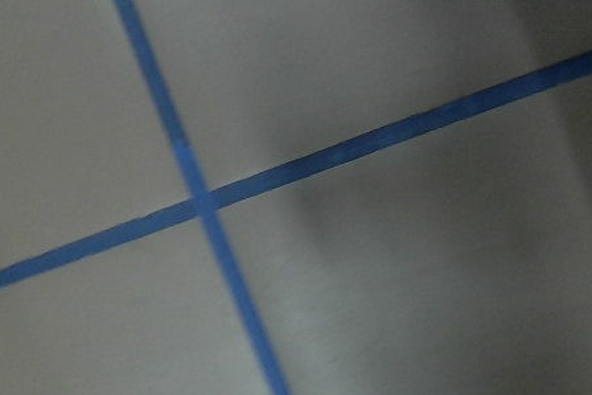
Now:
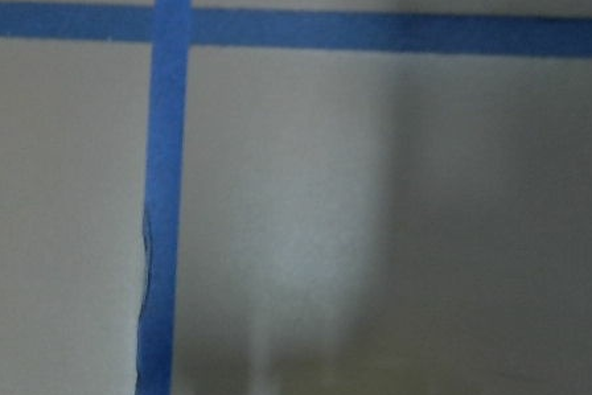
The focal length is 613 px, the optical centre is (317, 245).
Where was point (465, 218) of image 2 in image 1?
out of view
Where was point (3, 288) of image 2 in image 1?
out of view
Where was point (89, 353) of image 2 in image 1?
out of view
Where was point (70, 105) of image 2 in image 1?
out of view
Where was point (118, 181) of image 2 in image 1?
out of view
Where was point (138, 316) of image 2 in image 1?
out of view
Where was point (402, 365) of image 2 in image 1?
out of view
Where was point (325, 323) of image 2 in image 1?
out of view
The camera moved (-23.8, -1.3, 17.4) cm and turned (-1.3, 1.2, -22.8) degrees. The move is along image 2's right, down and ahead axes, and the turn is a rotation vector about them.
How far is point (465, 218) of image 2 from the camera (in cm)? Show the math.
Match in image 1: out of view, so can't triangulate
Estimated depth ~ 15.6 cm
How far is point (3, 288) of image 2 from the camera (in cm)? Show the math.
Match in image 1: out of view, so can't triangulate
Estimated depth ~ 17.3 cm
